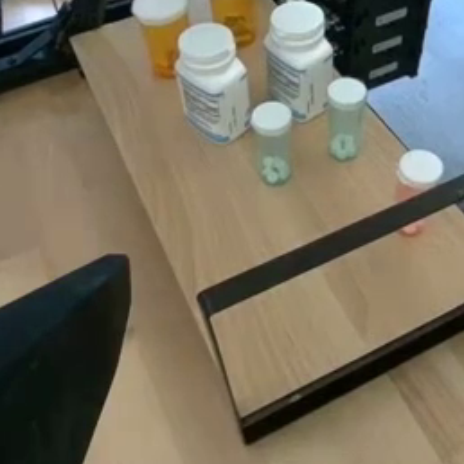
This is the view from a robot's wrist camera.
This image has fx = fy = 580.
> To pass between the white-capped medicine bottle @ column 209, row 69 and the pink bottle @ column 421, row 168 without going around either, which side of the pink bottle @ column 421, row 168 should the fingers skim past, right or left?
left
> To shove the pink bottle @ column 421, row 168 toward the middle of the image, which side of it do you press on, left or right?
right
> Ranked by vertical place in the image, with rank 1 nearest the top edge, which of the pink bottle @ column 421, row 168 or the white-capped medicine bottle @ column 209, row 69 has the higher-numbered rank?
the pink bottle
